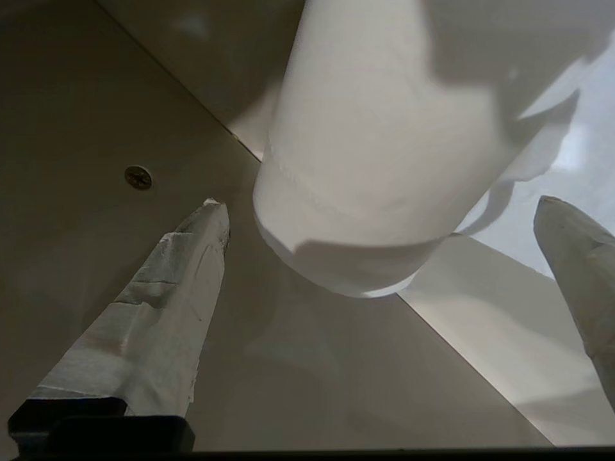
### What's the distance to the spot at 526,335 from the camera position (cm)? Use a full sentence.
The z-distance from the camera to the spot at 526,335 is 19.1 cm.

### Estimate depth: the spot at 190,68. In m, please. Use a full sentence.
Measured from the camera, the spot at 190,68 is 0.144 m away.

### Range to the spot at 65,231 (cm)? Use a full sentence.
The camera sees the spot at 65,231 at a depth of 10.6 cm.

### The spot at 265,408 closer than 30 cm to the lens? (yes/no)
Yes

